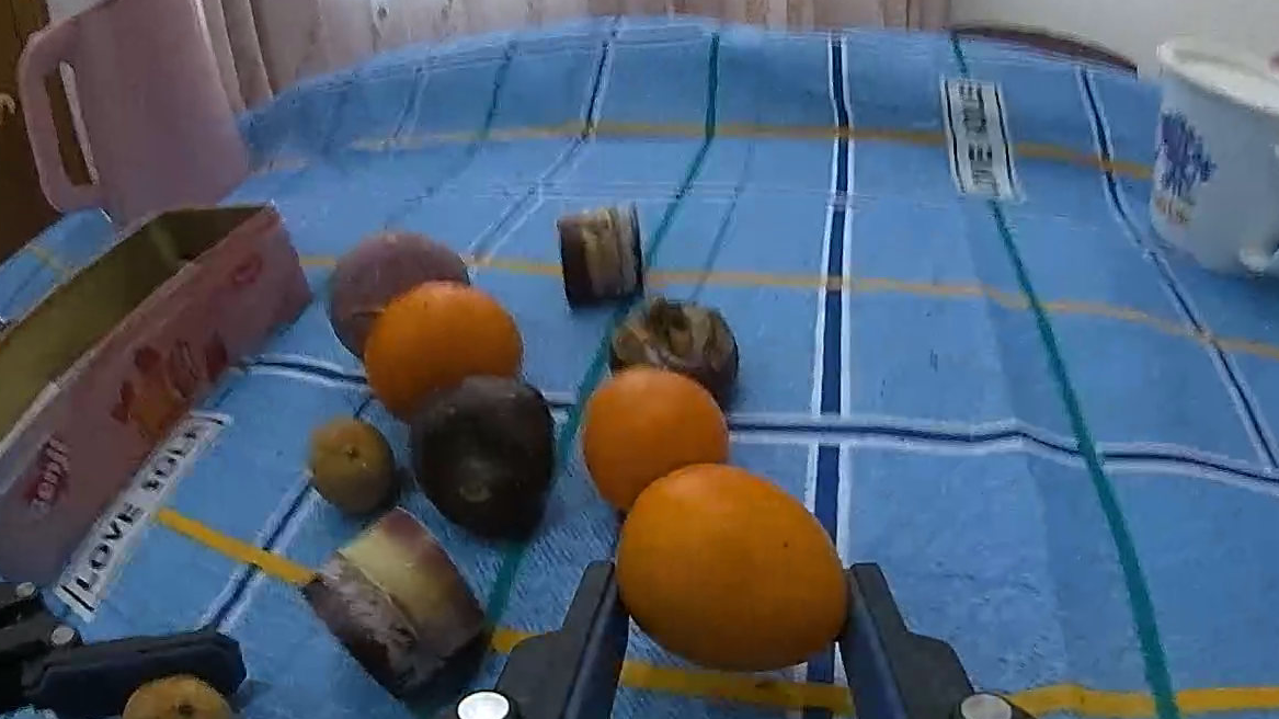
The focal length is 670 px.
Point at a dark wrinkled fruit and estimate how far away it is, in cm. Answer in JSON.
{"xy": [674, 343], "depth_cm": 19.0}
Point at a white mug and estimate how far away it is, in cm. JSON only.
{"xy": [1229, 169], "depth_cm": 23.0}
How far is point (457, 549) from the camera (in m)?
0.16
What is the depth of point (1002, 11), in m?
2.00
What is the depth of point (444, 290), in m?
0.18
